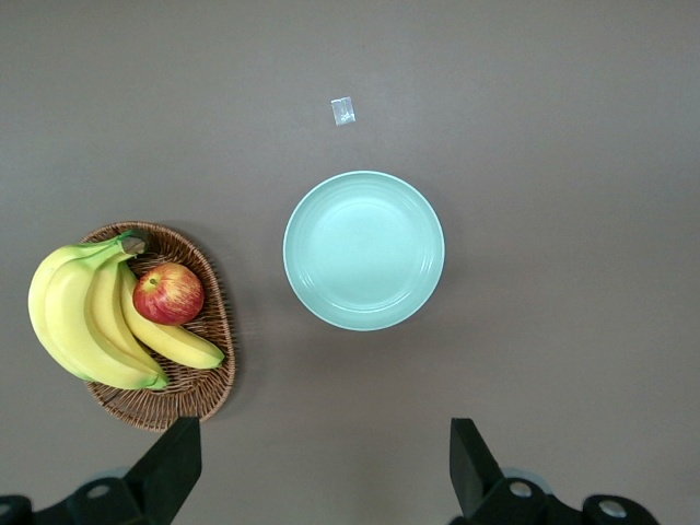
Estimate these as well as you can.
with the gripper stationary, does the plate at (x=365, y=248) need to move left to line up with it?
Yes
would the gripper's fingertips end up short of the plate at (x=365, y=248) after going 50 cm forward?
No
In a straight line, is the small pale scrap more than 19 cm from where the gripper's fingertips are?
Yes
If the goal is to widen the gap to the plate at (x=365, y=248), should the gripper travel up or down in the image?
Down
